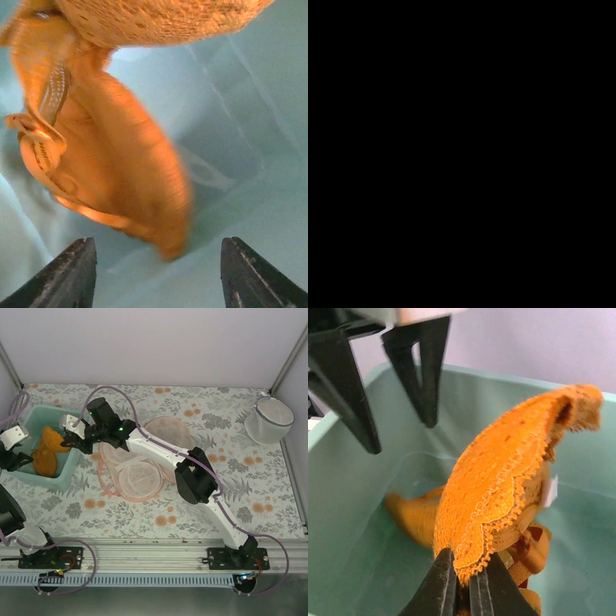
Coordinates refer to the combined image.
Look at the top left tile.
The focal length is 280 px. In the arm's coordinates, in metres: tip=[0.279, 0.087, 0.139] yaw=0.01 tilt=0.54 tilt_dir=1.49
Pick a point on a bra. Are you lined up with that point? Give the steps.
Bra: at (123, 160)
Going straight down, the gripper lands at: (151, 221)
Offset right in the picture ≈ -0.017 m
Offset up in the picture ≈ 0.037 m
Picture right, in the arm's axes = (cos(yaw), sin(yaw)) = (cos(0.01), sin(0.01)) = (1.000, 0.010)
Picture up, in the arm's axes = (-sin(yaw), cos(yaw)) = (-0.010, 1.000)
Move = offset right × picture right + offset up × picture up = -0.017 × (1.000, 0.010) + 0.037 × (-0.010, 1.000) = (-0.017, 0.037) m
New position = tip + move = (0.279, 0.087) + (-0.017, 0.037) = (0.262, 0.124) m
Distance to move = √((-0.017)² + 0.037²) = 0.041 m
Lined up (within 0.02 m)? 0.041 ≥ 0.02, so no
